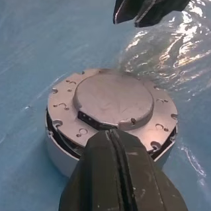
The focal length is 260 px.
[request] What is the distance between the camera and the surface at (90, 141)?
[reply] roughly 8.5 cm
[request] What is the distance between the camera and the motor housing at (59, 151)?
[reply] roughly 15.7 cm
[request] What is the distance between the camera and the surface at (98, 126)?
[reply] roughly 15.6 cm
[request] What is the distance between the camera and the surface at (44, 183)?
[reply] roughly 17.7 cm
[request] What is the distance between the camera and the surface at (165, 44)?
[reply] roughly 35.5 cm
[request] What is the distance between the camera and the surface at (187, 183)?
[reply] roughly 19.2 cm
